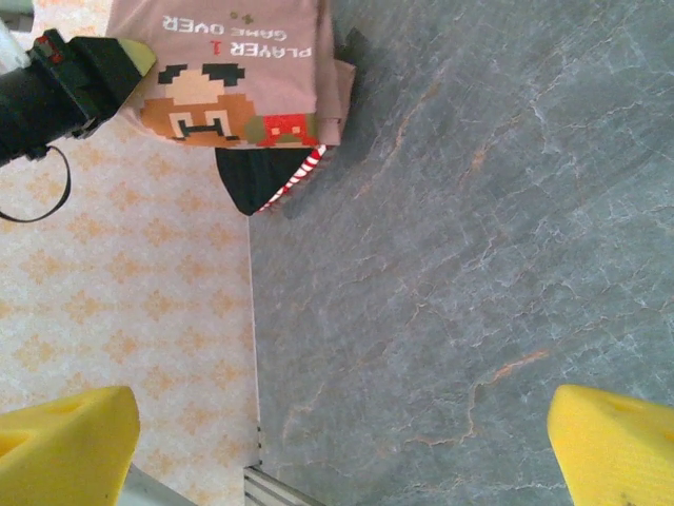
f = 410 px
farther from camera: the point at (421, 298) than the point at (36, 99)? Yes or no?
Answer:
Yes.
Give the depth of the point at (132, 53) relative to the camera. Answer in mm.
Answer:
355
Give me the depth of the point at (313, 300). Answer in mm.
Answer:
590
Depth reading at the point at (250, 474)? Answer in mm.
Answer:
765
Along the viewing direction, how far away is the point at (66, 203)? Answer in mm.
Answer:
731
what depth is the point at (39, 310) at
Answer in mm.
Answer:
673
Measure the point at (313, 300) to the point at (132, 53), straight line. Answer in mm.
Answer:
367
